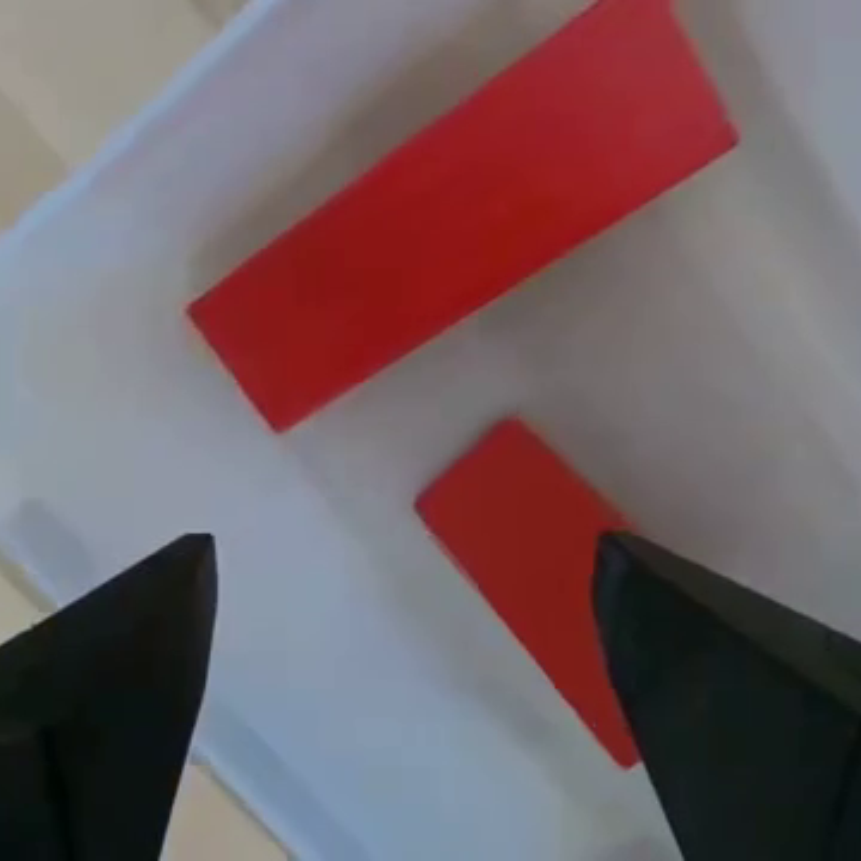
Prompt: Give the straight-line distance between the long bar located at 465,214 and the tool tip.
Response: Approx. 5.5 centimeters.

